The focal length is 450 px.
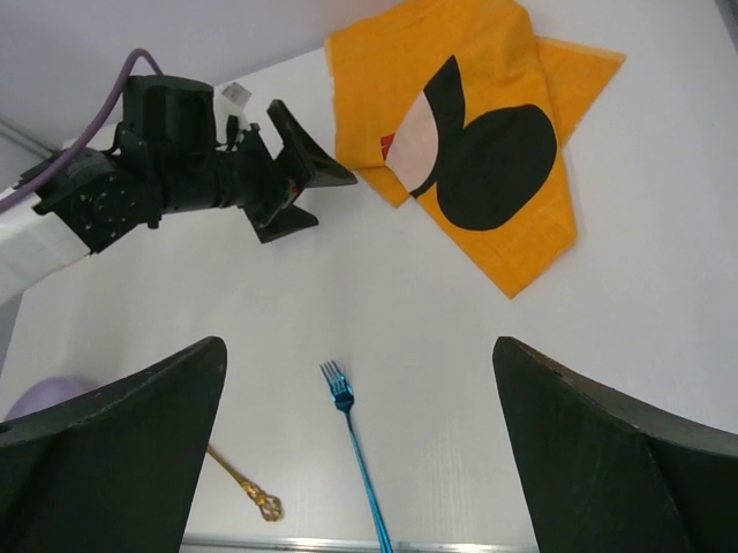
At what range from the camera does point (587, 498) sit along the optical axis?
8.8cm

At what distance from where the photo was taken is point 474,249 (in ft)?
1.679

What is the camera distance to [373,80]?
66.0 centimetres

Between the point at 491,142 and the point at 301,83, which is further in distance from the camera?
the point at 301,83

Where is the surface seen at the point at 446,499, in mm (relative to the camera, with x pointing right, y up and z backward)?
(76, -215, -440)

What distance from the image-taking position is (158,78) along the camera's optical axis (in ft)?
1.192

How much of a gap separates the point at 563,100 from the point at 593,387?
0.530 metres

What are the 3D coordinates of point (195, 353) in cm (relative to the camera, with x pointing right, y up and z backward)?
(-4.7, -2.0, -12.3)

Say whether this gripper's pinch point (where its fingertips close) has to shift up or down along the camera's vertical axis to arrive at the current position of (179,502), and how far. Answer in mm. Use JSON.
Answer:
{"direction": "down", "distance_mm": 36}

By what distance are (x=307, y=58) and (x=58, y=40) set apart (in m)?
0.404

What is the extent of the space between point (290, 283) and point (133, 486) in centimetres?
50.5

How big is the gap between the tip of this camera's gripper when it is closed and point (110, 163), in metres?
0.318

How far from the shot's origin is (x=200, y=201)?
428 millimetres

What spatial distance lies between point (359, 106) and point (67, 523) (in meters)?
0.650

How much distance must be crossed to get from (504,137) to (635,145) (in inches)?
5.51

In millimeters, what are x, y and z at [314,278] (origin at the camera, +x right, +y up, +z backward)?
(-70, 3, -578)

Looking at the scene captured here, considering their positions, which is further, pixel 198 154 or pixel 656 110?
pixel 656 110

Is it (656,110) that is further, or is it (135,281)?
(135,281)

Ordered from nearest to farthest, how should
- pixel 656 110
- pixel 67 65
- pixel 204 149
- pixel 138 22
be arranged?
pixel 204 149 < pixel 656 110 < pixel 138 22 < pixel 67 65

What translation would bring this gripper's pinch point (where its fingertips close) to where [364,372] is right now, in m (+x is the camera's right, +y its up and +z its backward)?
(-0.001, -0.085, -0.364)

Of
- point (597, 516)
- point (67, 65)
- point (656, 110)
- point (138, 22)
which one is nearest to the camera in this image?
point (597, 516)

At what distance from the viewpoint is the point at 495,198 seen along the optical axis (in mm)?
518

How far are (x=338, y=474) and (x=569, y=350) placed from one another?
0.273 metres

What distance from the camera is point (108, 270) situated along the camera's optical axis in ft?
2.421

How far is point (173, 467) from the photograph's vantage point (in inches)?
4.28

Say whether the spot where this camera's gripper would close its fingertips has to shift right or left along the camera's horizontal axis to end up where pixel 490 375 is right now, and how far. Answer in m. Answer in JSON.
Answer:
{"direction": "right", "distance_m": 0.128}

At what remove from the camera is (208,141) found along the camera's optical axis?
0.406 m
